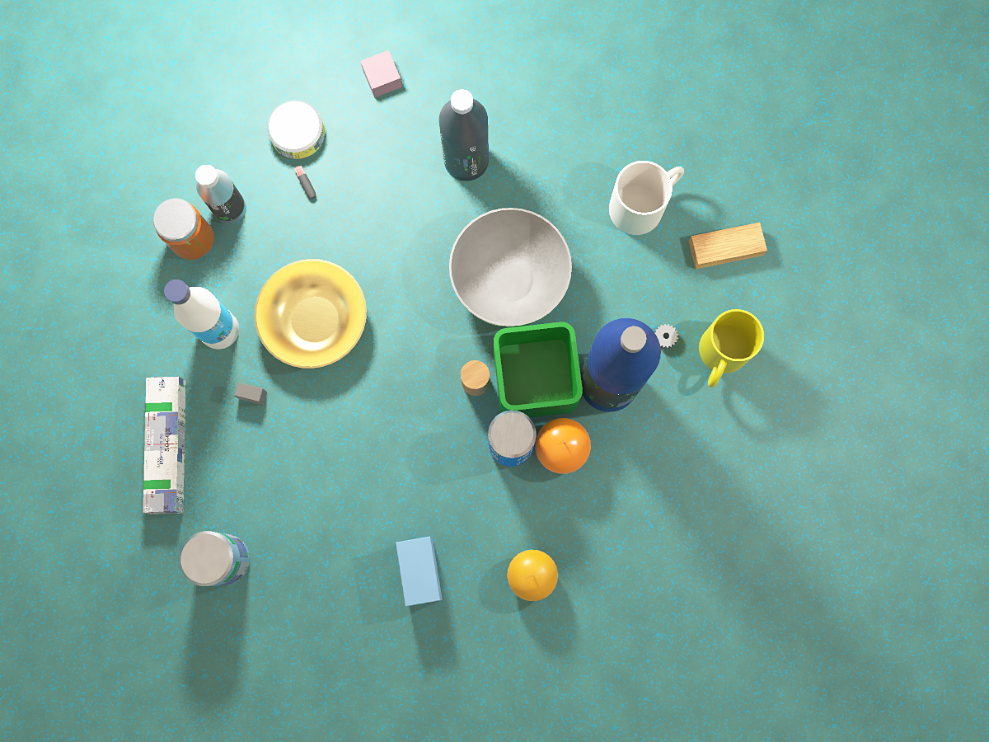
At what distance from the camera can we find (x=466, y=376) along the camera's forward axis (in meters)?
1.599

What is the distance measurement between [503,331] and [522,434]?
0.518 feet

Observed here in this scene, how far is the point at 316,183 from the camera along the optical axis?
67.56 inches

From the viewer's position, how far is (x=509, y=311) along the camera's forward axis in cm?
166.8

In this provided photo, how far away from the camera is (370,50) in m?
1.757

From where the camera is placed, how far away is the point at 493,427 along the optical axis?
1.521m

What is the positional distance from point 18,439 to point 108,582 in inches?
10.01

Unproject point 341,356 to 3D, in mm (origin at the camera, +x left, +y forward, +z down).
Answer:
(224, 1621, -21)

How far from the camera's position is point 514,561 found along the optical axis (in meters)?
1.559

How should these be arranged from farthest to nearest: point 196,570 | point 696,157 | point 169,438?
point 696,157, point 169,438, point 196,570

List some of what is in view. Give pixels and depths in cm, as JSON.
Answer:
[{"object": "plug", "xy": [305, 182], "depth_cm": 170.2}, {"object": "mug", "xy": [732, 341], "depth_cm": 166.4}]

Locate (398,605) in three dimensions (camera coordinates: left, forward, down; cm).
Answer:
(13.8, 159.7, 33.8)

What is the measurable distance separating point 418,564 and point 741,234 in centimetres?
68.6

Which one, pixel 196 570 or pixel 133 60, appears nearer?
pixel 196 570

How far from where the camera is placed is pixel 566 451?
1565mm

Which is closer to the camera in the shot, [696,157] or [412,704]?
[412,704]

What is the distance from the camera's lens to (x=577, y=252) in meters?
1.694

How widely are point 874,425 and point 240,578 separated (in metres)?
0.956
